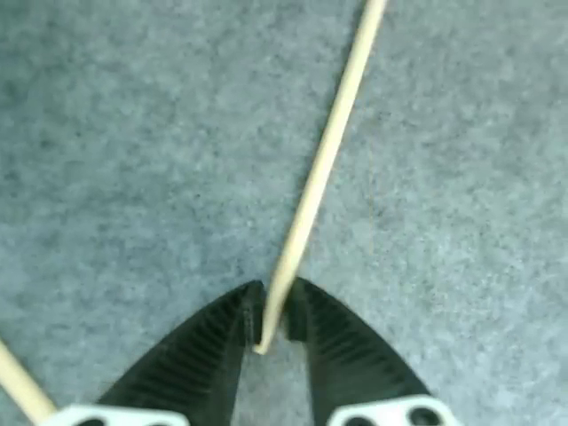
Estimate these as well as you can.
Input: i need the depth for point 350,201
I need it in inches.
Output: About 5.8 in.
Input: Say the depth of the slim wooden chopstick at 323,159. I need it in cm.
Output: About 14.5 cm.
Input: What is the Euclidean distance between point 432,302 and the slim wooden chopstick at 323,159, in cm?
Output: About 6.9 cm.
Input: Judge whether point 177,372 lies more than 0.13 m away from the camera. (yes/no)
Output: No.
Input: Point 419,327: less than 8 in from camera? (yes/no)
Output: Yes.
